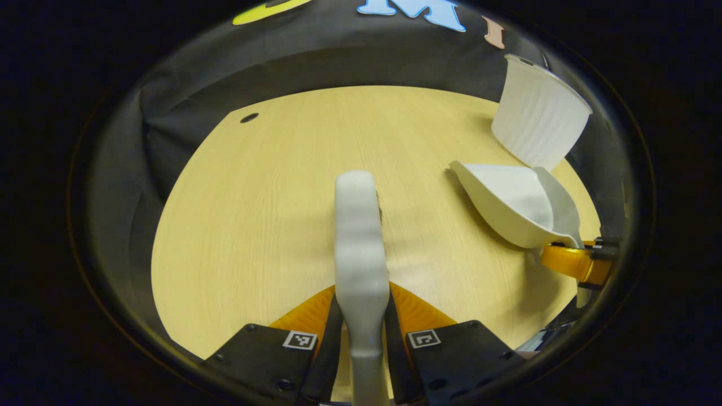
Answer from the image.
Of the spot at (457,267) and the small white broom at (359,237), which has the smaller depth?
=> the small white broom at (359,237)
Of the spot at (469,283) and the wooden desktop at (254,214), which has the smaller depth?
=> the spot at (469,283)
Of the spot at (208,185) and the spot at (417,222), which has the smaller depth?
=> the spot at (417,222)
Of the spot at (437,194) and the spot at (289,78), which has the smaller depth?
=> the spot at (437,194)
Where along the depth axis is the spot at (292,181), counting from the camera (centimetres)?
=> 27.8 cm
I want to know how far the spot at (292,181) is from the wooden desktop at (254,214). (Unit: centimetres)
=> 8.7 cm
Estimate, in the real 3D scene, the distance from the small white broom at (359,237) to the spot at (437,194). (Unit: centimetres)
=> 17.3 cm
